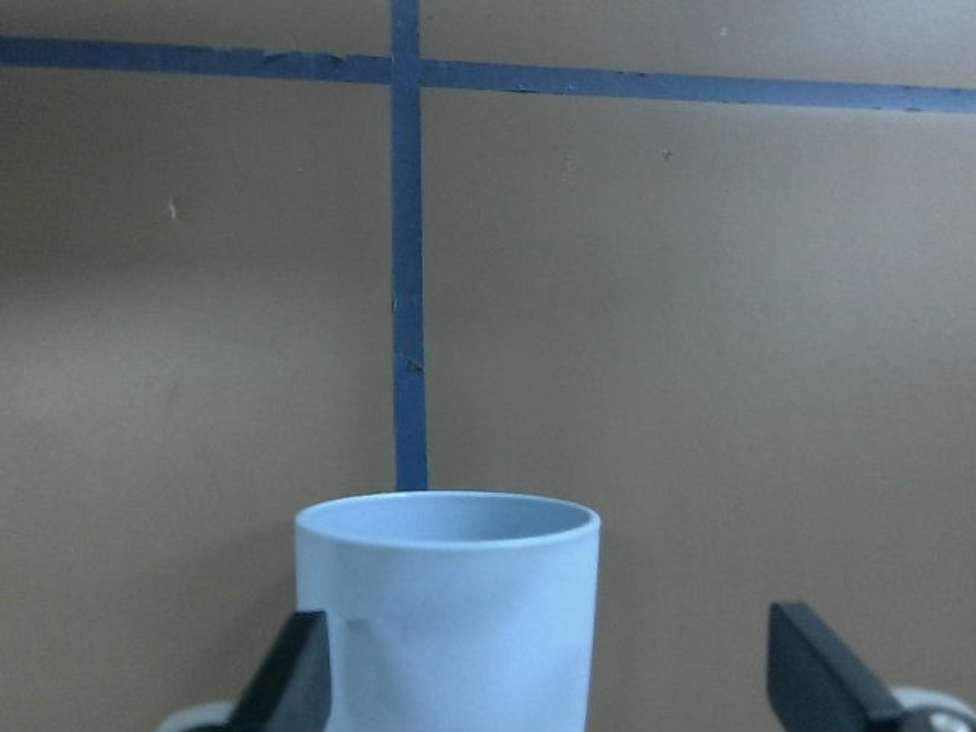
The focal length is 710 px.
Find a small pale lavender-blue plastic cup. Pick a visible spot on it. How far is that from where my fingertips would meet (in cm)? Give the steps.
Where the fingertips would meet: pixel (544, 623), depth ≈ 16.0 cm
Small pale lavender-blue plastic cup: pixel (455, 595), depth ≈ 14.7 cm
Ahead = object depth - fingertip depth = 14.7 - 16.0 = -1.3 cm
Right of the fingertips ≈ -1.9 cm
Down from the fingertips ≈ -1.1 cm
Distance = √(ahead² + right² + down²) = √((-1.3)² + (-1.9)² + (-1.1)²) = 2.6 cm
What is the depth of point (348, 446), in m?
0.22
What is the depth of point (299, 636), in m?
0.13
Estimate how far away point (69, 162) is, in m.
0.22
